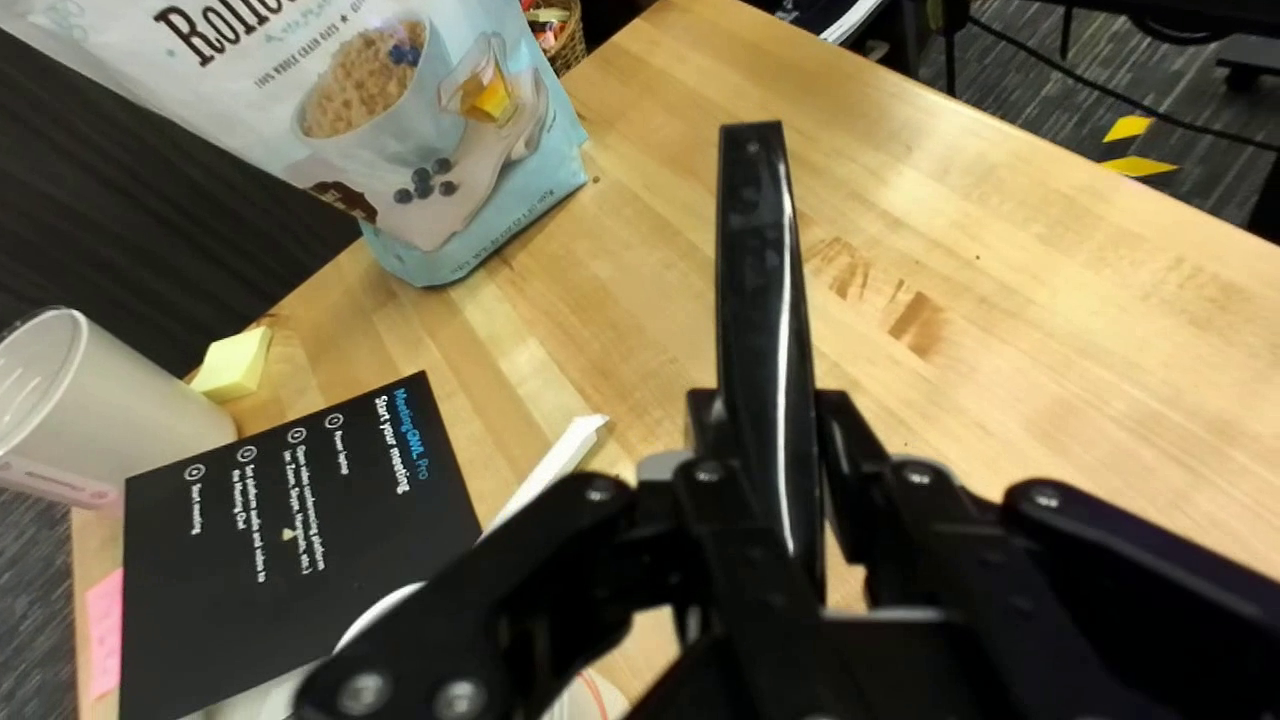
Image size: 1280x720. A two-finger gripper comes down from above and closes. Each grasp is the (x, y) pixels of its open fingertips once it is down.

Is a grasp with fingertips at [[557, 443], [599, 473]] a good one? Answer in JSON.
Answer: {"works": true}

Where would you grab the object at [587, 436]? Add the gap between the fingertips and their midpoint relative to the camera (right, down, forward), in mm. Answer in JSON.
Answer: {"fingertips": [[522, 507], [628, 402]], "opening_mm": 75, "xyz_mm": [-33, 48, 370]}

